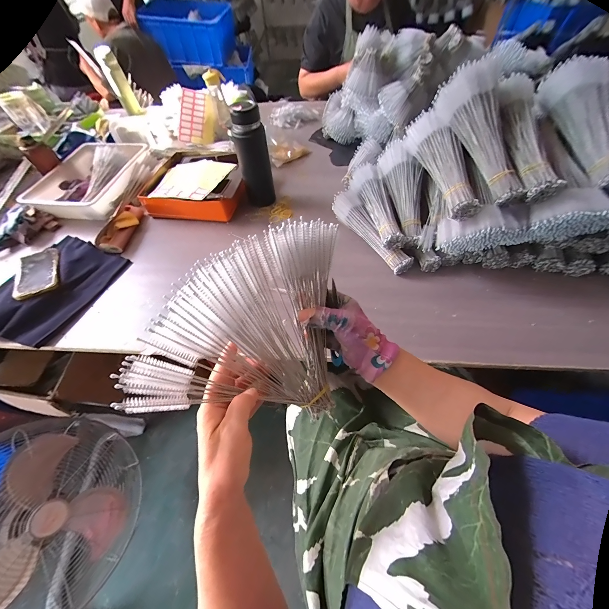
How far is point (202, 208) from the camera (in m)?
0.73
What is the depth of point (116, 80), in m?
1.02
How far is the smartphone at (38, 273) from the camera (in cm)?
60.0
